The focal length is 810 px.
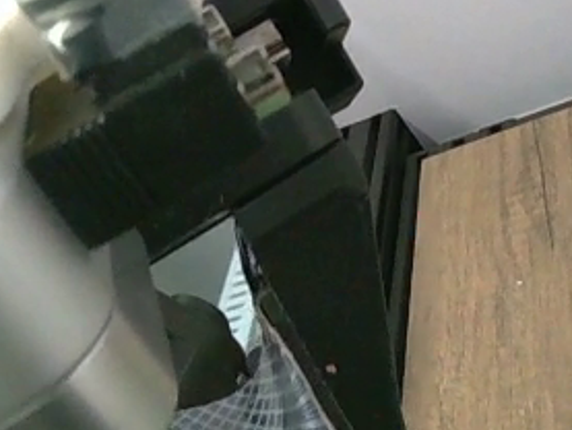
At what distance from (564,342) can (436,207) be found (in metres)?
0.147

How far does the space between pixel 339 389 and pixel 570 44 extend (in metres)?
0.489

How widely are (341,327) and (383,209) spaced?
0.432 meters

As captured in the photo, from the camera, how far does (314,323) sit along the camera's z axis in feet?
0.401

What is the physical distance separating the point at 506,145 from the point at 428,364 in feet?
0.533

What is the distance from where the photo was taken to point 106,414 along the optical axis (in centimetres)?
6.2

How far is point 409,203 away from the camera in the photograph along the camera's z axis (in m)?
0.543

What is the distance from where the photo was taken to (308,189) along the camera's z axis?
11.7cm

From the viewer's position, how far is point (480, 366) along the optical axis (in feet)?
1.375

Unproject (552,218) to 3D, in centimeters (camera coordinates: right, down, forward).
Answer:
(15.3, 0.2, 45.5)

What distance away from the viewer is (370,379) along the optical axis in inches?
5.03

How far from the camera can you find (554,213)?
45.6 centimetres

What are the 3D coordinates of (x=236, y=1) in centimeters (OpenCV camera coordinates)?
(-0.7, -3.2, 12.0)

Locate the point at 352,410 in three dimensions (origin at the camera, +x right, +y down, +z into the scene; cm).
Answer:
(1.1, 3.1, 12.8)

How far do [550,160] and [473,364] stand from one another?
0.144 meters

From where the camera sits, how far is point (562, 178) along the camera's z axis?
0.471 meters

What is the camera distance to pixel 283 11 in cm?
12.4
